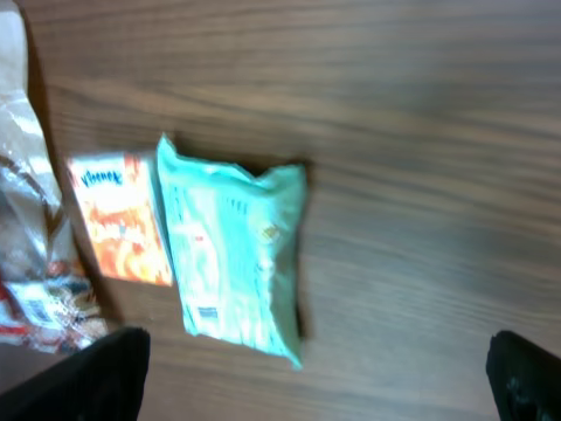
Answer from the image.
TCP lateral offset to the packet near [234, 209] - Left 4.1 centimetres
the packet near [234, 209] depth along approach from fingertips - 9.1 centimetres
